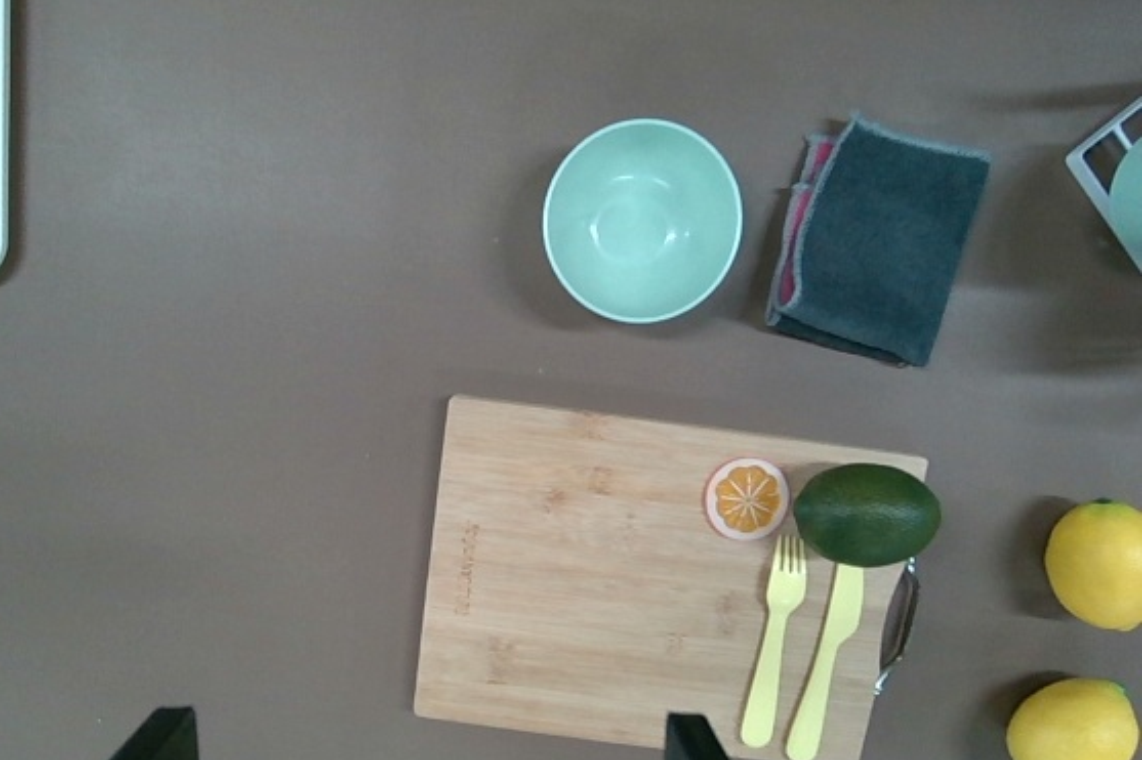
Of the green bowl near 642,199 and the orange slice, the narrower object in reality is the orange slice.
In image terms, the vertical direction the green bowl near 642,199 must move to reach the orange slice is down.
